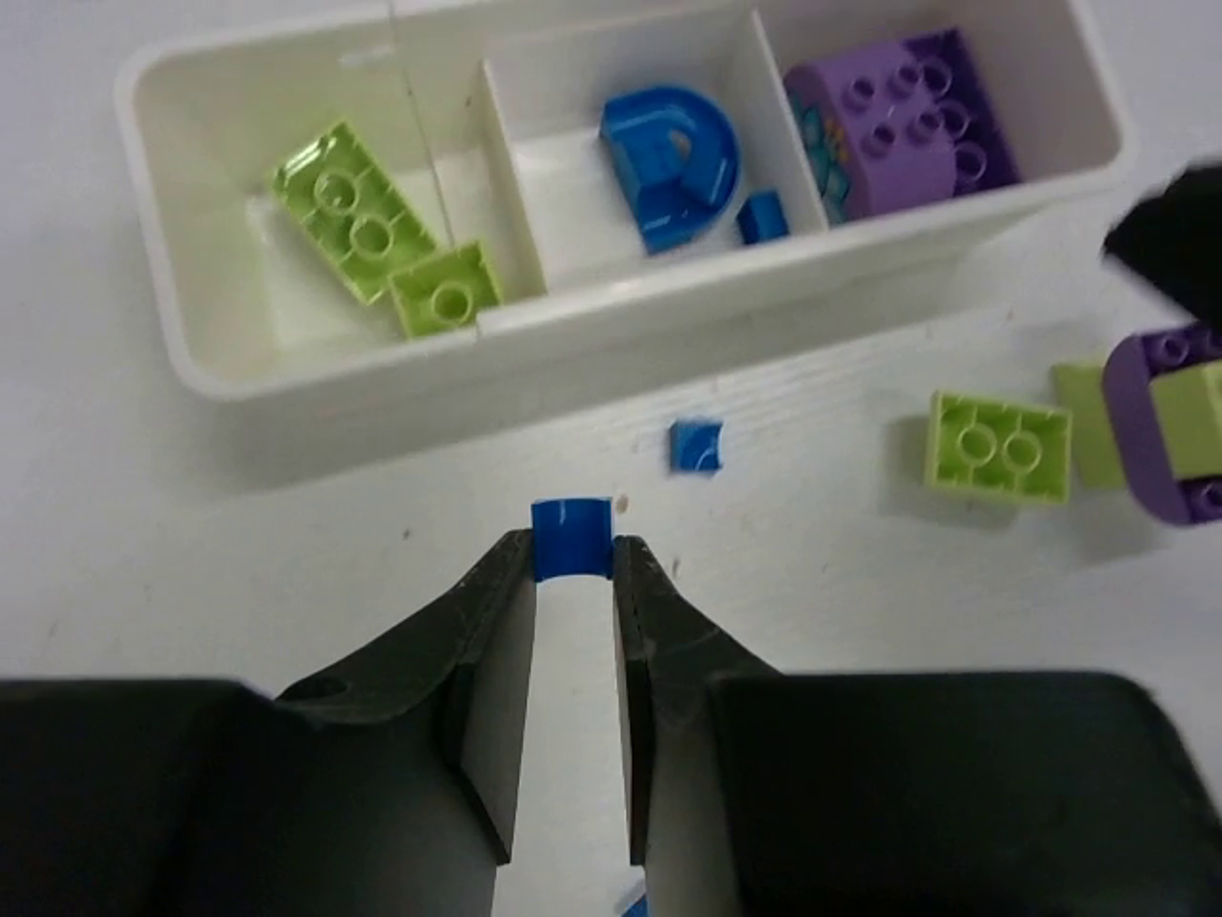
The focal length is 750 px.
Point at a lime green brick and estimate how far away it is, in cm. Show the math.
Pixel: (1190, 392)
Edge pixels: (1186, 369), (1186, 478)
Size in pixels = 478 - 369 = 109 px
Actual size ~ 3.3 cm
Depth = focal length * actual size / size in pixels = 750 * 3.3 / 109 = 22.7 cm
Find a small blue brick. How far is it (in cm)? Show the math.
Pixel: (694, 438)
Edge pixels: (695, 421), (695, 472)
Size in pixels = 472 - 421 = 51 px
Actual size ~ 1.7 cm
Depth = focal length * actual size / size in pixels = 750 * 1.7 / 51 = 25.0 cm
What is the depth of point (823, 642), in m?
0.251
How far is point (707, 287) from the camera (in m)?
0.204
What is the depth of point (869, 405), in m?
0.264
